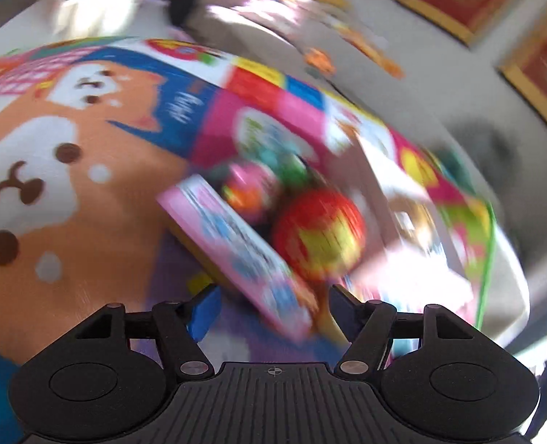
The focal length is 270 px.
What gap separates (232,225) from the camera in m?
0.18

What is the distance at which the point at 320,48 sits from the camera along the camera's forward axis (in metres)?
1.45

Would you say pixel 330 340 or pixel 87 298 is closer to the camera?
pixel 87 298

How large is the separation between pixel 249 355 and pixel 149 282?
0.07 meters

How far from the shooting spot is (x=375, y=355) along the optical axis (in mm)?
65

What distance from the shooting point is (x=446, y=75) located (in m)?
1.11

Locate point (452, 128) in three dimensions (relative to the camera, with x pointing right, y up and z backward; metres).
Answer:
(0.904, 0.476, -1.103)

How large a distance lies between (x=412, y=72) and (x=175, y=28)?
4.646ft

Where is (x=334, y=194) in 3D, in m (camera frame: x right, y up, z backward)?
(0.046, 0.021, -0.201)

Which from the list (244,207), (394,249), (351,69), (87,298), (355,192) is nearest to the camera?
(87,298)

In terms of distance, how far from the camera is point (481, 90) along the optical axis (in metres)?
0.98

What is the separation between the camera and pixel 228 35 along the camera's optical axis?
3.711ft

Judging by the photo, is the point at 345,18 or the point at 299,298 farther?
the point at 345,18

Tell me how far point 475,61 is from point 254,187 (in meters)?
1.59

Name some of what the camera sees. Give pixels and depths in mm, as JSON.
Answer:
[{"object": "small pink toy", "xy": [251, 190], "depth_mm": 192}, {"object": "red egg", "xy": [320, 234], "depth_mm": 185}, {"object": "candy pack", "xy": [243, 256], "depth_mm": 168}]

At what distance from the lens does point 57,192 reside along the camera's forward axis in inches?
5.16

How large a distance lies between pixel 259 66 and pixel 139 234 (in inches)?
16.40

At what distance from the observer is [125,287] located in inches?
5.17
